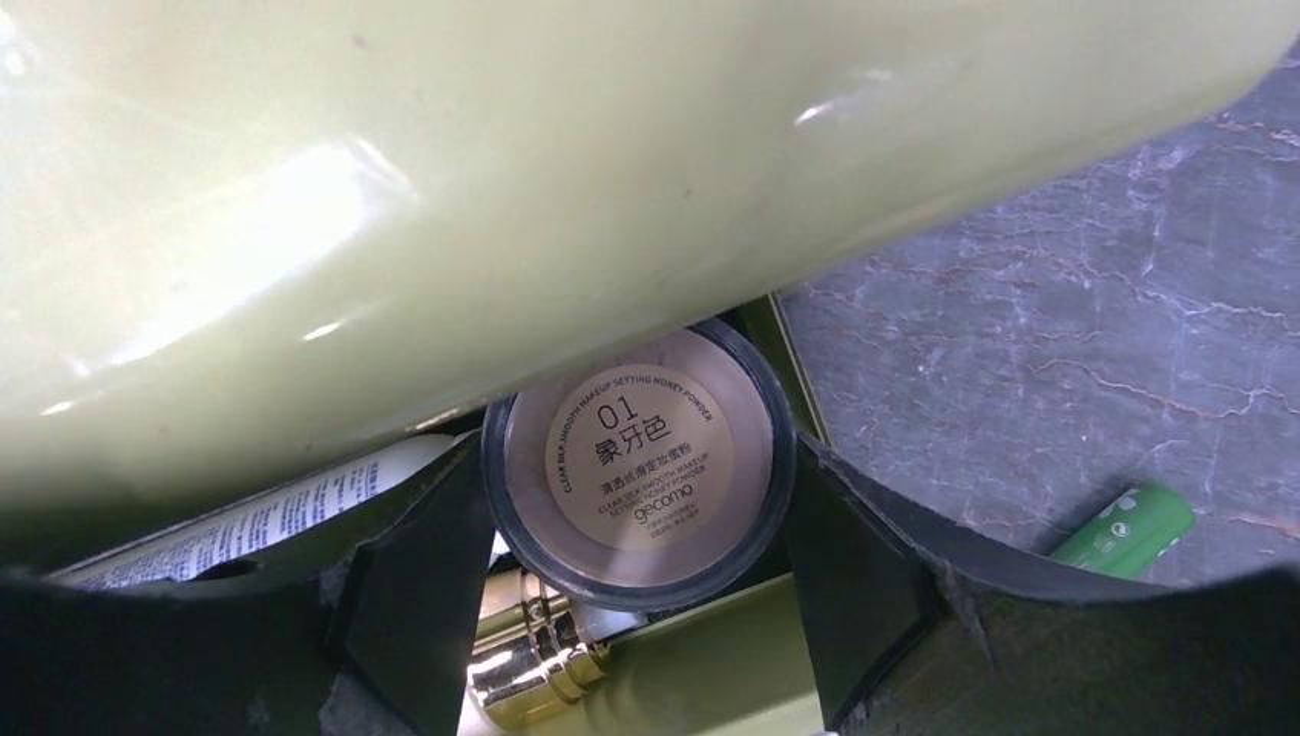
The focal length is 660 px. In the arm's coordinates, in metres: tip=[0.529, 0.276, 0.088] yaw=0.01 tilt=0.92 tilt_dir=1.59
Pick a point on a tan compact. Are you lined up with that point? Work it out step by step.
Tan compact: at (638, 465)
Going straight down, the gripper lands at: (639, 444)
Offset right in the picture ≈ 0.001 m
Offset up in the picture ≈ -0.001 m
Picture right, in the arm's axes = (cos(yaw), sin(yaw)) = (cos(0.01), sin(0.01)) = (1.000, 0.010)
Picture up, in the arm's axes = (-sin(yaw), cos(yaw)) = (-0.010, 1.000)
Move = offset right × picture right + offset up × picture up = 0.001 × (1.000, 0.010) + (-0.001) × (-0.010, 1.000) = (0.001, -0.001) m
New position = tip + move = (0.529, 0.276) + (0.001, -0.001) = (0.530, 0.275) m
Length of the move = √(0.001² + (-0.001)²) = 0.001 m
Lined up (within 0.02 m)? 0.001 < 0.02, so yes
